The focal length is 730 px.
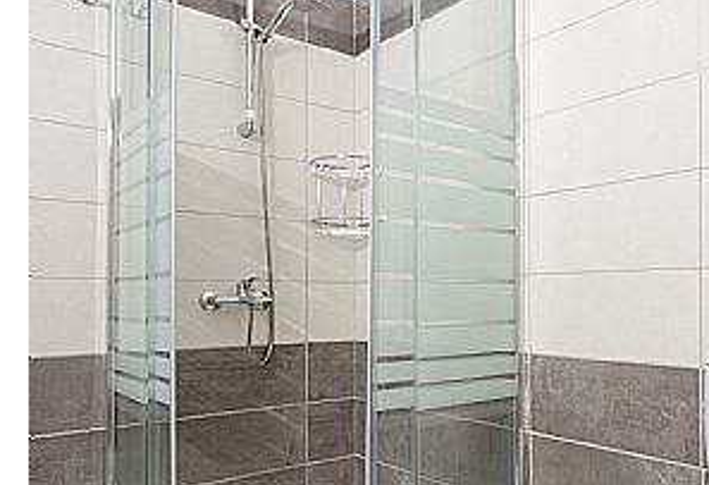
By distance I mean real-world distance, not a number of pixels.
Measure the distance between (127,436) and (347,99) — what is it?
114 centimetres

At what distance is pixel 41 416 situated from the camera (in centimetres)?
183

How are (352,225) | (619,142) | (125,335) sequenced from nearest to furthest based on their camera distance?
(619,142)
(125,335)
(352,225)

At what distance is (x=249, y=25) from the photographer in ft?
7.07

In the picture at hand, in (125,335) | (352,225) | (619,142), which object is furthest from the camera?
(352,225)

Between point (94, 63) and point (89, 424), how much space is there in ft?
2.93

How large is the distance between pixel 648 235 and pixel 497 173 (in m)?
0.45

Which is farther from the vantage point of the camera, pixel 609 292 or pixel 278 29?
pixel 278 29

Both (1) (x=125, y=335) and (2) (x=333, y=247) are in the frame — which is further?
(2) (x=333, y=247)

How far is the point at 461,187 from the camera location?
1753 mm

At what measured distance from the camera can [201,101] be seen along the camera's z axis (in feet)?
6.60

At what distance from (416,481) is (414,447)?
77mm

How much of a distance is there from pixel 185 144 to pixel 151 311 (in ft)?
1.45

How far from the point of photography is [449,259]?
173 cm

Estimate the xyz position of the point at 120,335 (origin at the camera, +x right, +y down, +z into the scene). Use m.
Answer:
(-0.56, 0.23, 1.88)

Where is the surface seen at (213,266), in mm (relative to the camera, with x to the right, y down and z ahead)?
(-361, 67, 2017)

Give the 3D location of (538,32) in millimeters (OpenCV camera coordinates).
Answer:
(446, -507, 1763)

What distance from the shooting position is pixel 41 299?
185 centimetres

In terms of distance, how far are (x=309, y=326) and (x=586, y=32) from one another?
3.75 feet

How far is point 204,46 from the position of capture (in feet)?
6.69

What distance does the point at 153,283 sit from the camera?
1.77 m

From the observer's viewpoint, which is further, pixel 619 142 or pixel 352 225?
pixel 352 225

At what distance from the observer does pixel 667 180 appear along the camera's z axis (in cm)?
142
